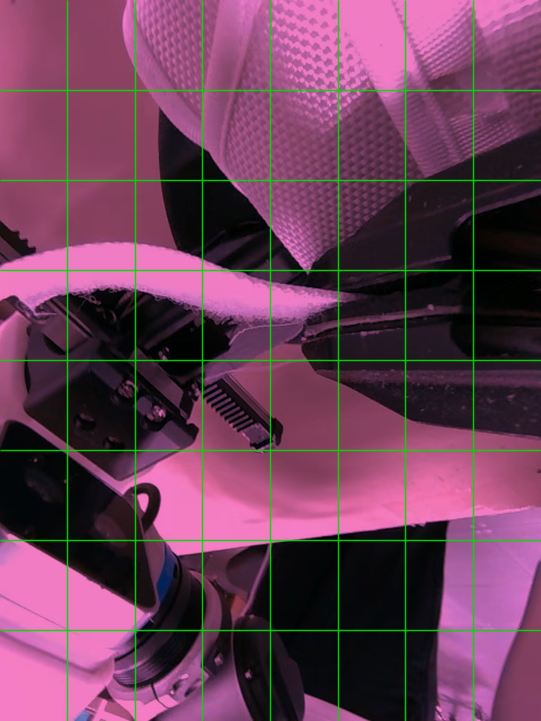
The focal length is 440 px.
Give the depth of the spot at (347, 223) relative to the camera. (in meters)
0.083 m

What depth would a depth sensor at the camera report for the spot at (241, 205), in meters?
0.106 m

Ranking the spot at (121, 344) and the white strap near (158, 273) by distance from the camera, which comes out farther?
the spot at (121, 344)

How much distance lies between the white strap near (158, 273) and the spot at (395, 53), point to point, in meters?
0.052 m

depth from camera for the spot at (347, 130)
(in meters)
0.078 m

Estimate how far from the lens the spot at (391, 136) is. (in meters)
0.077 m

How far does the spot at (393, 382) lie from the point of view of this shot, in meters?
0.065 m

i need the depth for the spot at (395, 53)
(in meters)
0.068 m

